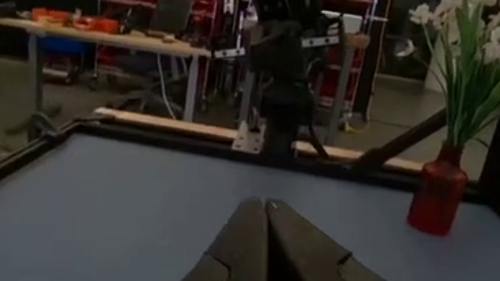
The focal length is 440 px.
Based on the photo, the length of the red vase at pixel [435, 193] is estimated at 0.120 meters.
The distance from the camera to the red vase at pixel [435, 193] is 0.600 meters.
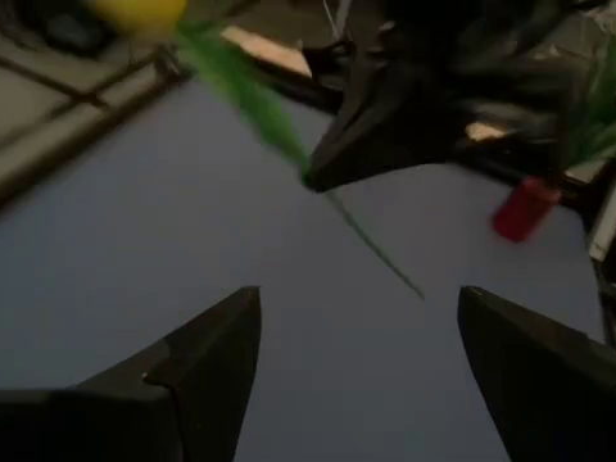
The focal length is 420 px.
The distance from the camera to the red vase at pixel [526, 208] is 0.585 meters.
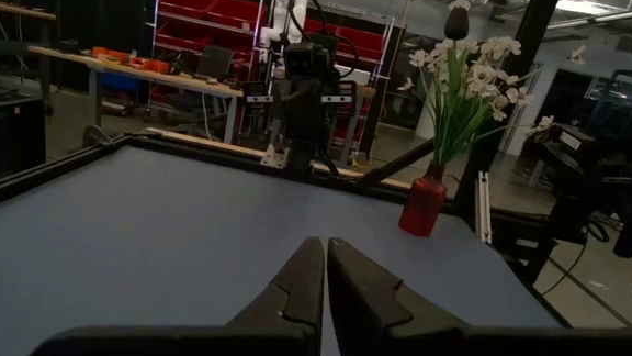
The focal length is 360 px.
The distance from the camera to the red vase at pixel [422, 204] is 0.606 meters.
